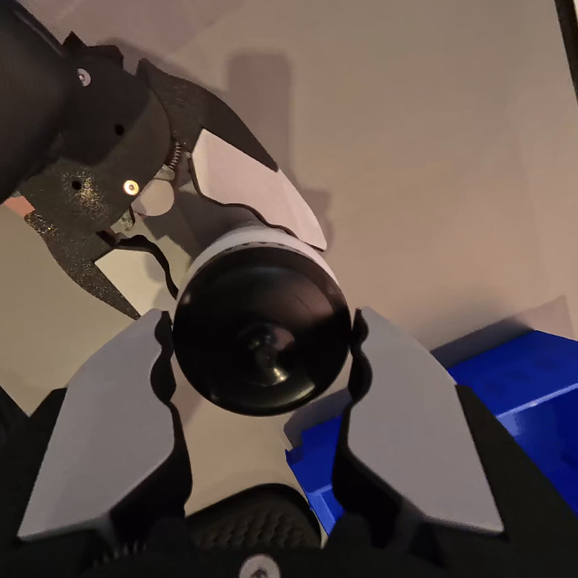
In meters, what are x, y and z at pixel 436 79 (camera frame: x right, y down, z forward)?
(0.117, -0.165, 0.320)

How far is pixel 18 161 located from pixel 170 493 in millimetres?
85

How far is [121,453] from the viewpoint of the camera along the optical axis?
0.07 m

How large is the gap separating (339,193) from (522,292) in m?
0.21

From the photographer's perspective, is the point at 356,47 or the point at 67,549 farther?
the point at 356,47

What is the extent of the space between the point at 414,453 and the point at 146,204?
0.18 m

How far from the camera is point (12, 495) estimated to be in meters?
0.06

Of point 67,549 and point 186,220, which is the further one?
point 186,220

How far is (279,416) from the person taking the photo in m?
0.36

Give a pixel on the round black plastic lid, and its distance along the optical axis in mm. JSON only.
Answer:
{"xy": [261, 338], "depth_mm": 117}

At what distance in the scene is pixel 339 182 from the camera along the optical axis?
326 millimetres

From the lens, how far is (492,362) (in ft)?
1.16

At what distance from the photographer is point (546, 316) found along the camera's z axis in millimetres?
379

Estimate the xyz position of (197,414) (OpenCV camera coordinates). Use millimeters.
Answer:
(-97, 133, 353)

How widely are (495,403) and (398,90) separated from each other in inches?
10.47

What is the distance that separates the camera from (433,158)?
333 millimetres

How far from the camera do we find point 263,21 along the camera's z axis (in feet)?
0.97
